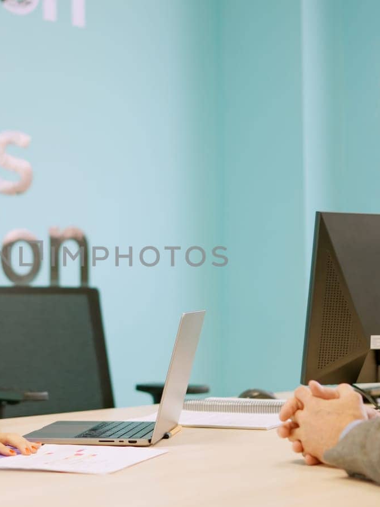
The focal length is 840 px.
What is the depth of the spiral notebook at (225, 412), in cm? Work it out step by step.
Endpoints: (181, 411), (278, 415)
Actual size ≈ 23.7 cm
Size in pixels = sqrt((278 - 181)^2 + (415 - 411)^2) = 97 px
Depth = focal length * actual size / size in pixels = 840 * 23.7 / 97 = 205.2 cm
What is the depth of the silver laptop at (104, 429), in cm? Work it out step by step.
Endpoints: (34, 441), (205, 311)
Actual size ≈ 42.3 cm
Size in pixels = sqrt((205 - 34)^2 + (441 - 311)^2) = 215 px
Depth = focal length * actual size / size in pixels = 840 * 42.3 / 215 = 165.3 cm
